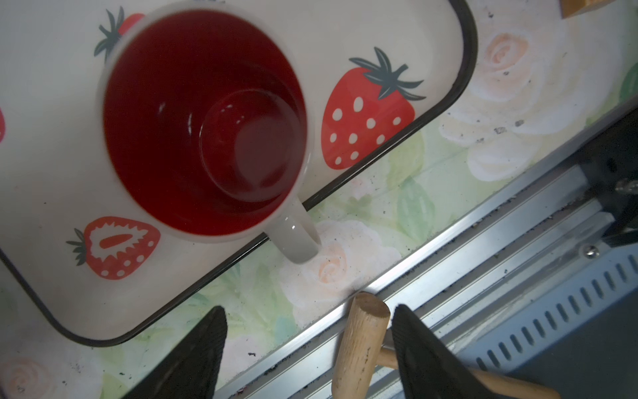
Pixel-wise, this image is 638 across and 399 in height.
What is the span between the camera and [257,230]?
89 mm

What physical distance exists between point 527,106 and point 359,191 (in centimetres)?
13.9

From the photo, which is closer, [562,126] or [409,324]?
[409,324]

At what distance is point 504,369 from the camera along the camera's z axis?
187 millimetres

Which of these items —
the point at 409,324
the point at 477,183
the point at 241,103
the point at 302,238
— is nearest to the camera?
the point at 409,324

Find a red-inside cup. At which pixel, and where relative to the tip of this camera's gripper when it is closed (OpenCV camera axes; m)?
[207,120], offset (-0.070, -0.096, 0.059)

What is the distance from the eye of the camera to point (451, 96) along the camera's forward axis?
0.495ft

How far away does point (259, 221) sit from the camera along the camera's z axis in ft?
0.298

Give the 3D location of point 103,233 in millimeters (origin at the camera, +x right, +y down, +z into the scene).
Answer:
(-159, 29, 171)

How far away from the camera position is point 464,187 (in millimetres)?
174

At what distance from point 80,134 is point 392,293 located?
0.264 m

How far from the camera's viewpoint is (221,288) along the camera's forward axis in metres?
0.180

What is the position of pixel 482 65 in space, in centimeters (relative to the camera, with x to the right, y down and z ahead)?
(12.7, -8.8, 16.6)

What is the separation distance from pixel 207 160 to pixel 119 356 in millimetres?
173

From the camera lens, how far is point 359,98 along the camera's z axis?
16.3cm

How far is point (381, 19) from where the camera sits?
0.158 m

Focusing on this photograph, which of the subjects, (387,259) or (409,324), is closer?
(409,324)

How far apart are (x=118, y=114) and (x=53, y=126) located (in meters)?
0.136
